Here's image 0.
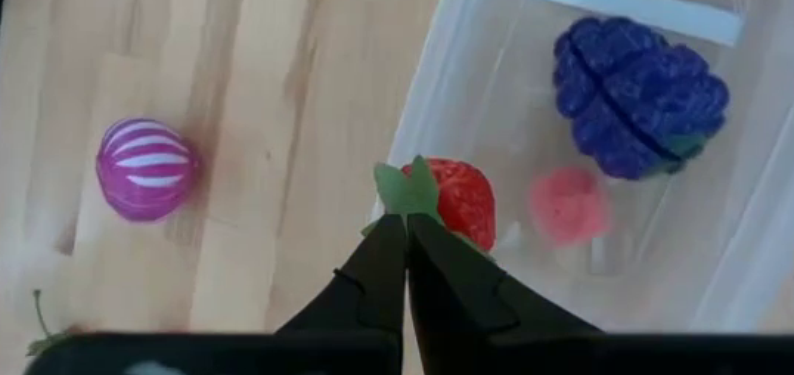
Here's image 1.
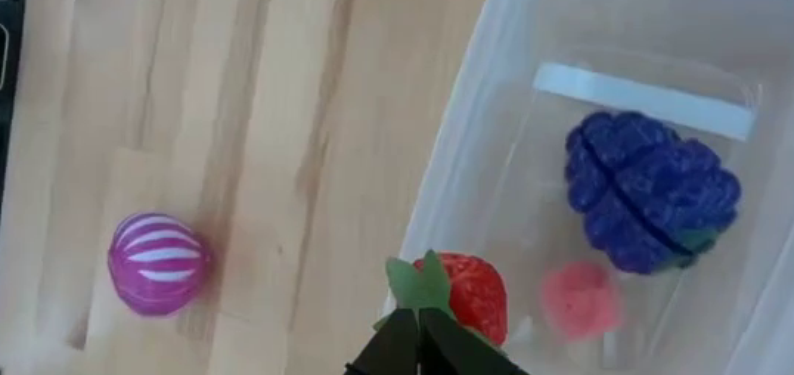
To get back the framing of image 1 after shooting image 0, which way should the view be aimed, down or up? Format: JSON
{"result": "up"}

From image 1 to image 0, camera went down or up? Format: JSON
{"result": "down"}

